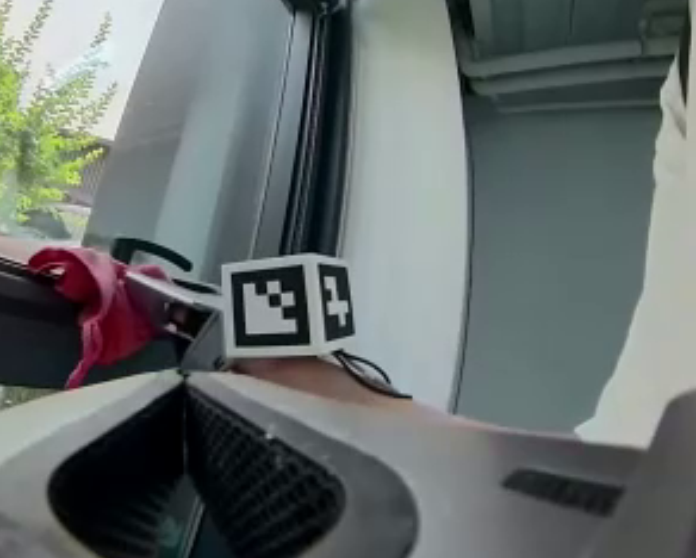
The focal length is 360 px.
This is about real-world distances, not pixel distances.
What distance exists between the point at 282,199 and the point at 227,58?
293 millimetres

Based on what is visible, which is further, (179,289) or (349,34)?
(349,34)

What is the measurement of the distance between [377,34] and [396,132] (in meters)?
0.27

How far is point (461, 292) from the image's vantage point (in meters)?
0.62

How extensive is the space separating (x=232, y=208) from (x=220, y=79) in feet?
0.82

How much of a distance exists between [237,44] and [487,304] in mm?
1901

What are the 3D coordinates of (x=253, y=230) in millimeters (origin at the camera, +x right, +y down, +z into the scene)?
(-172, -89, 667)

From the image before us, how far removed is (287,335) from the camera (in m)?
0.24

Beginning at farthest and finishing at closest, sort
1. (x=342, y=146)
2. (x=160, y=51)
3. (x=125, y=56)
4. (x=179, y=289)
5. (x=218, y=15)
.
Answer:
(x=342, y=146) → (x=218, y=15) → (x=160, y=51) → (x=125, y=56) → (x=179, y=289)

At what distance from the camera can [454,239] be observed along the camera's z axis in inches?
25.16

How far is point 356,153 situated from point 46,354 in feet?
2.11

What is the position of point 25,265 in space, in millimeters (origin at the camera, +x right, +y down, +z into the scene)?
(-262, 3, 220)

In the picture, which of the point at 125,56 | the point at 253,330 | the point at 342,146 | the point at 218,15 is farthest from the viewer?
the point at 342,146

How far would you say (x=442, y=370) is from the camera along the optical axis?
2.000 ft

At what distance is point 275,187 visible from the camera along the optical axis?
667mm

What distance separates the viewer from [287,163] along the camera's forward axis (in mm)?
670

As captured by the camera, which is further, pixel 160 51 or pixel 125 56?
pixel 160 51

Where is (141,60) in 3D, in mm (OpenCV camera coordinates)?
(-266, -305, 381)

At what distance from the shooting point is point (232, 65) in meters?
0.59

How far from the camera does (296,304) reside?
23.7 cm

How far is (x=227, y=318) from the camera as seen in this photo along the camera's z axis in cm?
23.9

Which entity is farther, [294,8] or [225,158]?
[294,8]

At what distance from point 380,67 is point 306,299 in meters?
0.69
